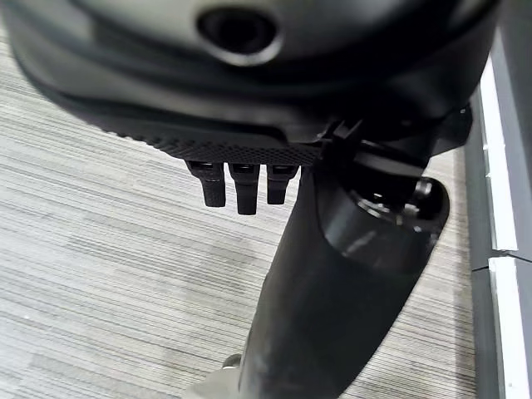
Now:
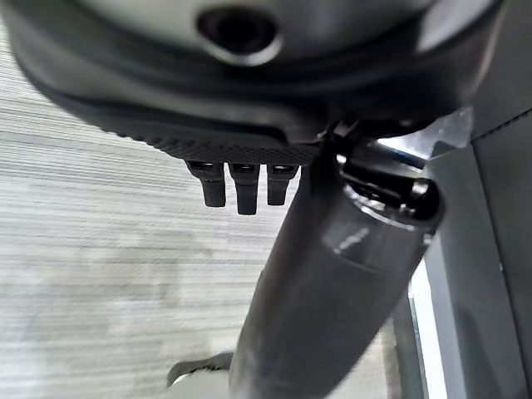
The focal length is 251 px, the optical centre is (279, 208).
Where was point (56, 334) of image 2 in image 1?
out of view
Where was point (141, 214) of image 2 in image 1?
[214, 301]
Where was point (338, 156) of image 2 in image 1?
moved
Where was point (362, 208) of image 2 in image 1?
moved
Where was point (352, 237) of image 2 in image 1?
moved
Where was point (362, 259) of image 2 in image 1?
on the gripper
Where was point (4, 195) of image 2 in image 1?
[103, 261]
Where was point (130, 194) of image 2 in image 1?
[209, 278]
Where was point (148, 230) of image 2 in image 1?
[216, 322]
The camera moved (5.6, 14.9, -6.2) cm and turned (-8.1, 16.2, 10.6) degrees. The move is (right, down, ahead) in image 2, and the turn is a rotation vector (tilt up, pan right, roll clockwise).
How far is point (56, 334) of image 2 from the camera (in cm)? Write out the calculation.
In image 1: out of view, so can't triangulate
Estimated depth: about 46.4 cm
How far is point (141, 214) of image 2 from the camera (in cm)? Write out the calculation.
In image 1: (214, 301)
Lens distortion: small
Without the rotation = (214, 301) rotated by (8.1, -16.2, -10.6) degrees = (153, 288)
Parallax in y = 288 - 214 = 74 px
Pixels from centre = 288 - 208 = 80 px
Depth = (focal length * move down - pixels from centre * move ahead) / parallax = (251 * 14.9 - 80 * (-6.2)) / 74 = (3739.9 - (-496)) / 74 = 4235.9 / 74 = 57.2 cm
